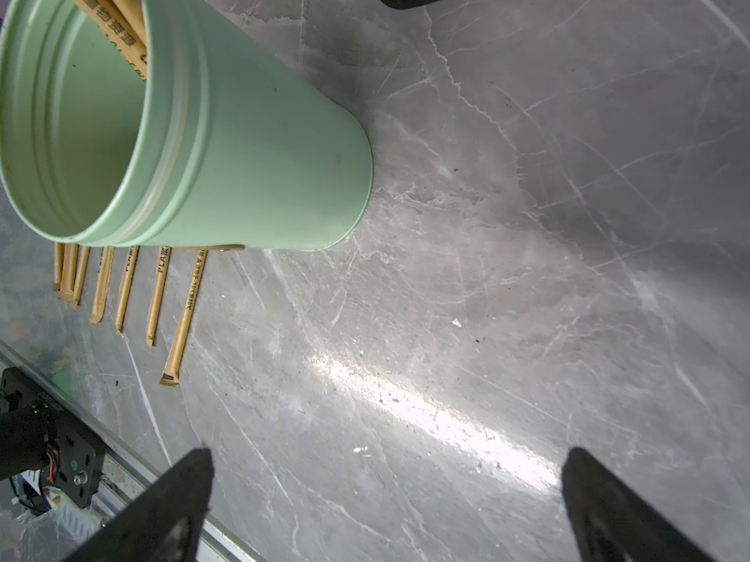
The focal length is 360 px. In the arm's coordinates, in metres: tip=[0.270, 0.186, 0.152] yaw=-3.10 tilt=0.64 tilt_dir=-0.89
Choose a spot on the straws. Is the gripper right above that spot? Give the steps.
Straws: at (157, 304)
Where the gripper would land: (469, 360)
Offset right in the picture ≈ -0.290 m
Offset up in the picture ≈ 0.023 m
Picture right, in the arm's axes = (cos(yaw), sin(yaw)) = (cos(-3.10), sin(-3.10)) = (-0.999, -0.042)
Picture up, in the arm's axes = (-sin(yaw), cos(yaw)) = (0.042, -0.999)
Move = offset right * picture right + offset up * picture up = -0.290 * (-0.999, -0.042) + 0.023 * (0.042, -0.999) = (0.291, -0.011) m
New position = tip + move = (0.270, 0.186) + (0.291, -0.011) = (0.561, 0.175) m
Length of the move = sqrt(0.291^2 + (-0.011)^2) = 0.291 m
Lined up (within 0.02 m)? 0.291 >= 0.02, so no
